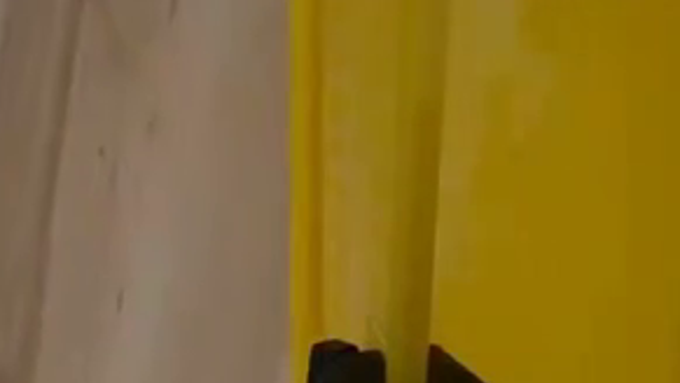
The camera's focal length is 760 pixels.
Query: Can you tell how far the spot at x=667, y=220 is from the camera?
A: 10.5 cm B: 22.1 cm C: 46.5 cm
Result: B
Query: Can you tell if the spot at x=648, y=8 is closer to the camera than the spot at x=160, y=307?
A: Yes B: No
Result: A
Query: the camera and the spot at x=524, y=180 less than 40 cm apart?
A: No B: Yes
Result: B
